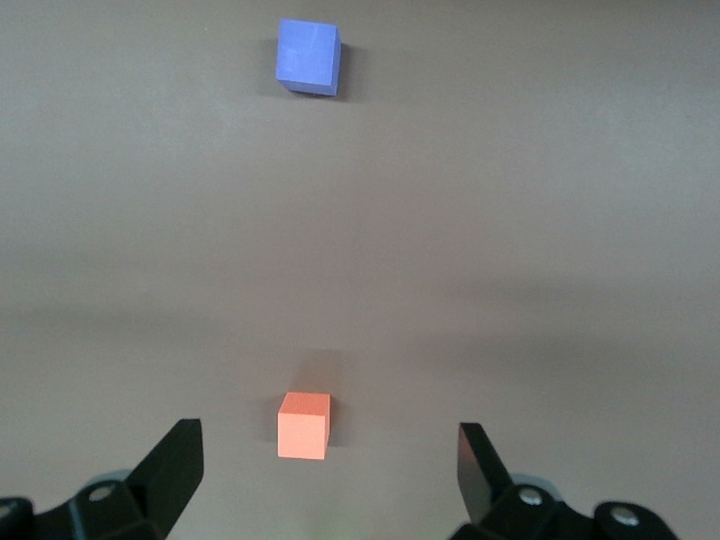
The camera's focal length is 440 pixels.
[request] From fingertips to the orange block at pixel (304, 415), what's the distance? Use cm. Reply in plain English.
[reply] The orange block at pixel (304, 415) sits 41.0 centimetres from the gripper's fingertips.
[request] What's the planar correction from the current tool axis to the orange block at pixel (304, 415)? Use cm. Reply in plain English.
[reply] The sideways and vertical offset from the gripper's axis to the orange block at pixel (304, 415) is 6.0 centimetres to the left and 16.6 centimetres down.
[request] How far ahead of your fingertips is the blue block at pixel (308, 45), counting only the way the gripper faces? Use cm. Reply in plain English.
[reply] Depth-wise, along the approach, the blue block at pixel (308, 45) lies in front of the fingers by 32.3 centimetres.
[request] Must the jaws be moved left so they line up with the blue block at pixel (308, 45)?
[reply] Yes.
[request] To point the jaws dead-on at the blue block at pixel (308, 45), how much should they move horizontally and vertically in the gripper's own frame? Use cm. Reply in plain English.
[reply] The in-plane displacement from the gripper axis to the blue block at pixel (308, 45) amounts to 4.3 centimetres to the left and 26.2 centimetres up.
